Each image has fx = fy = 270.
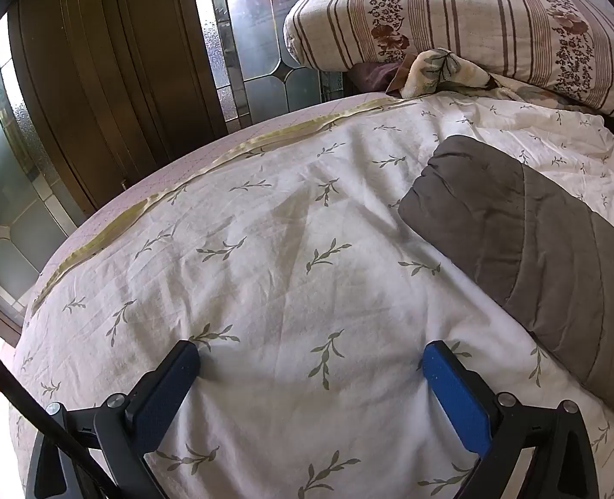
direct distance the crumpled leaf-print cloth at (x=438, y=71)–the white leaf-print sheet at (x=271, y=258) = 0.316 m.
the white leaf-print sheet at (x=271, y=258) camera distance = 0.141 m.
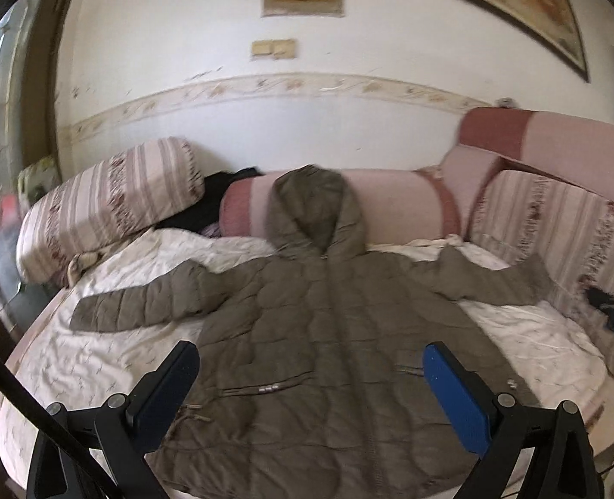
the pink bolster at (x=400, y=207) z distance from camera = 0.844 m.
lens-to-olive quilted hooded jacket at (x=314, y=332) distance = 0.467 m.
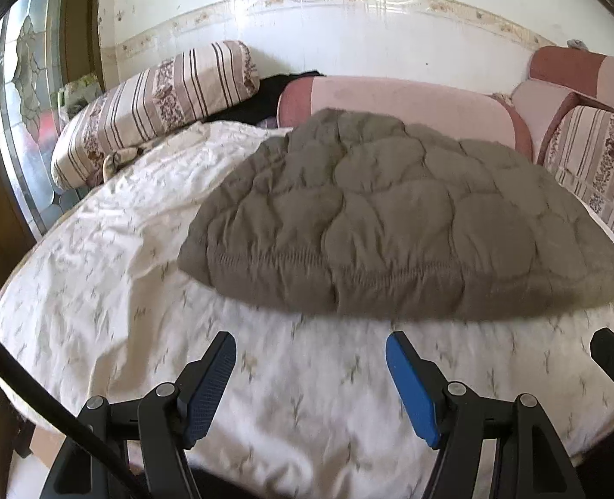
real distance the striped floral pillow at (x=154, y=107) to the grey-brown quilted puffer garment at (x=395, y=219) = 0.768 m.
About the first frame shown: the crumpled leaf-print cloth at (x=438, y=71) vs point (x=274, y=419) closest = Point (x=274, y=419).
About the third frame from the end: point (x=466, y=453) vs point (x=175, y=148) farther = Point (x=175, y=148).
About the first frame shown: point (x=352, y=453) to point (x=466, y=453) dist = 0.050 m.
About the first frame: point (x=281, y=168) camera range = 0.191 m.
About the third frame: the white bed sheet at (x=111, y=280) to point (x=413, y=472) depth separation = 0.152 m.
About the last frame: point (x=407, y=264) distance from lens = 0.169 m.
